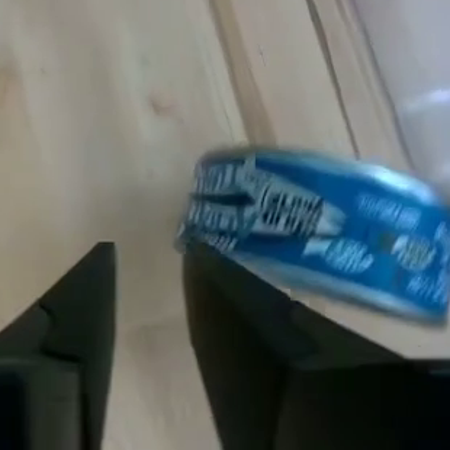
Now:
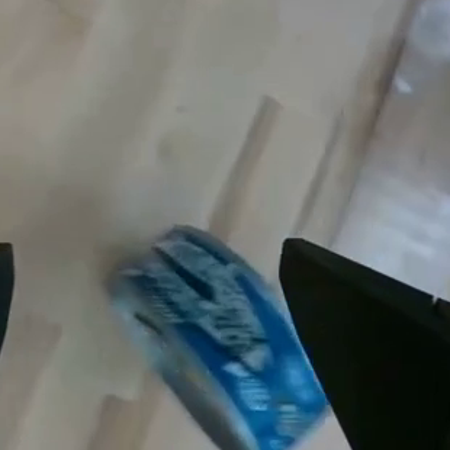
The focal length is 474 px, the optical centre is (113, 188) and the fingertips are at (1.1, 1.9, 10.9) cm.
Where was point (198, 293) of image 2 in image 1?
[236, 206]
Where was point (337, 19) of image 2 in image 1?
out of view
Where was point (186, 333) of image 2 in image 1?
[250, 247]
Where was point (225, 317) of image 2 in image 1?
[271, 209]
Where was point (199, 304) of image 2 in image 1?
[243, 215]
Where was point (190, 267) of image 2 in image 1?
[218, 189]
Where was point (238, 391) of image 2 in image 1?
[332, 264]
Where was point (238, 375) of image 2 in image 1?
[321, 249]
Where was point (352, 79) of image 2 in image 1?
out of view
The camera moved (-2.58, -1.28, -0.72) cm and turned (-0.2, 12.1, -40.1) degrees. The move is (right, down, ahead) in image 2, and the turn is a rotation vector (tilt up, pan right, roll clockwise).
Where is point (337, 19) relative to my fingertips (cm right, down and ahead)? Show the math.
Match in image 1: out of view, so can't triangulate
Estimated depth ≈ 23.7 cm
Right of the camera = (x - centre x) × depth / focal length = (337 - 113) × 23.7 / 474 = 11.2 cm
Down from the camera = (y - centre y) × depth / focal length = (19 - 188) × 23.7 / 474 = -8.4 cm
Offset = (right, down, depth) - fingertips = (11.2, -8.4, 23.7) - (1.1, 1.9, 10.9) = (10.1, -10.3, 12.8) cm
Would the fingertips close on that exact spot? no
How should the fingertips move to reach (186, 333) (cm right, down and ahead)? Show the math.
Match in image 1: (250, 247)
Lens distortion: small
Without the rotation = (250, 247) rotated by (0.2, -12.1, 40.1) degrees = (87, 283)
Disparity in x = 87 - 186 = -99 px
Pixels from centre = 87 - 113 = -26 px
Depth = (focal length × move right - pixels from centre × move ahead) / disparity = (474 × (-2.58) - (-26) × (-0.72)) / (-99) = (-1222.92 - 18.72) / (-99) = -1241.64 / (-99) = 12.5 cm
Right of the camera = (x - centre x) × depth / focal length = (186 - 113) × 12.5 / 474 = 1.9 cm
Down from the camera = (y - centre y) × depth / focal length = (333 - 188) × 12.5 / 474 = 3.8 cm
Offset = (right, down, depth) - fingertips = (1.9, 3.8, 12.5) - (1.1, 1.9, 10.9) = (0.8, 1.9, 1.6) cm
Would the fingertips close on that exact spot? no
